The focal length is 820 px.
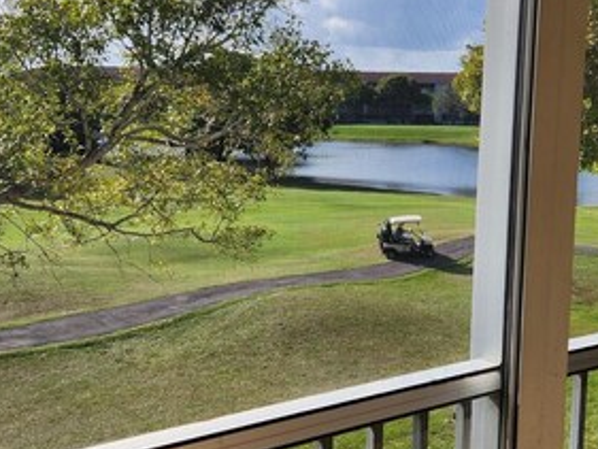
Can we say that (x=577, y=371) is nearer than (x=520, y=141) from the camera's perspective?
No

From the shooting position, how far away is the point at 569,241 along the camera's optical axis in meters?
1.49

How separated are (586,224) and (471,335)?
3.57ft

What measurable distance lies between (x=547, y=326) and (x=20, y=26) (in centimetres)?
109

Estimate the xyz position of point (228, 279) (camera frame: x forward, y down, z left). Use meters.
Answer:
(1.72, 0.12, 0.15)

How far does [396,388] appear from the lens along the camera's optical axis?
1.47m

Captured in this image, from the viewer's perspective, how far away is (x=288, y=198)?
1.75 meters

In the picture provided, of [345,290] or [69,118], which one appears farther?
[345,290]

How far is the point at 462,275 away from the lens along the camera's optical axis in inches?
72.6

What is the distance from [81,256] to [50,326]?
0.46ft

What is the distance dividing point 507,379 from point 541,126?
47 cm

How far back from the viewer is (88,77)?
1578 mm

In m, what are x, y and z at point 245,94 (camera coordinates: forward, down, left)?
(1.71, -0.27, 0.11)

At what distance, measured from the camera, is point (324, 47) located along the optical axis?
178 centimetres

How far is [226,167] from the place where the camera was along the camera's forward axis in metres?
1.70

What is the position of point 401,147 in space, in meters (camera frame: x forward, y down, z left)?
(1.87, -0.18, -0.23)

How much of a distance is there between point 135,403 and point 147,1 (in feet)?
2.56

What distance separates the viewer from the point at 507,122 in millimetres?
1449

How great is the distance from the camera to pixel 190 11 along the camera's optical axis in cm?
167

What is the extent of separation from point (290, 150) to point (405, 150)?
292mm
